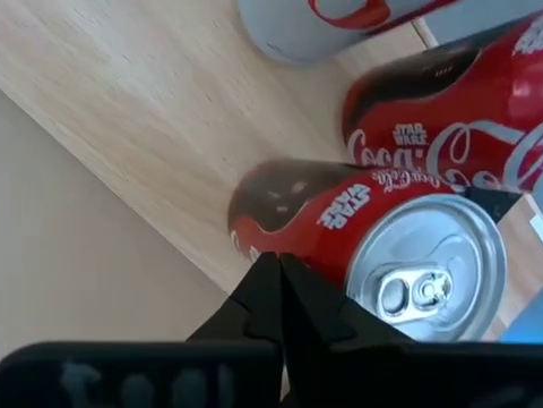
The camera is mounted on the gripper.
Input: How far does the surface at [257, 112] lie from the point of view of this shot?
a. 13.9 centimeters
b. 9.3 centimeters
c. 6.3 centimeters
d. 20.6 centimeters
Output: d
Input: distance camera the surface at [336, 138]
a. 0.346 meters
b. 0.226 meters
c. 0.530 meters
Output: b
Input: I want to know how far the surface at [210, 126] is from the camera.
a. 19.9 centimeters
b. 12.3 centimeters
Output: a
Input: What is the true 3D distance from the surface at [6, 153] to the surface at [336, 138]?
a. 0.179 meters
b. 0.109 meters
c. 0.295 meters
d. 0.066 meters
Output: a
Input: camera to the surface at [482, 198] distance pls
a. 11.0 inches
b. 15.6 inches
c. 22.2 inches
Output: a
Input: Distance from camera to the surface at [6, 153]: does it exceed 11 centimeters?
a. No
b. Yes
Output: b
